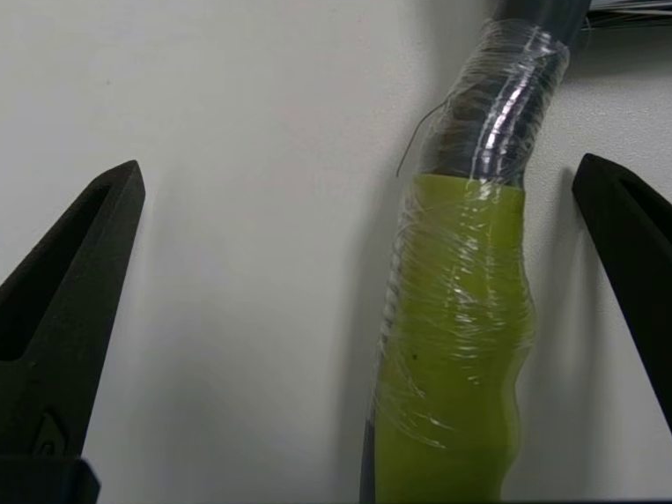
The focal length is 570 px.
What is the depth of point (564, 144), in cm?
12.2
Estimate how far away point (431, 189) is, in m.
0.101
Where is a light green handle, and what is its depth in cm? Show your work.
Position in the image: (460, 333)
Endpoints: (385, 335), (526, 354)
Size in pixels = sqrt((526 - 385)**2 + (354 - 335)**2) = 142 px
Physical size ~ 2.5 cm
Depth = focal length * physical size / size in pixels = 570 * 2.5 / 142 = 10.0 cm
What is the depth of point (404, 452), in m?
0.099
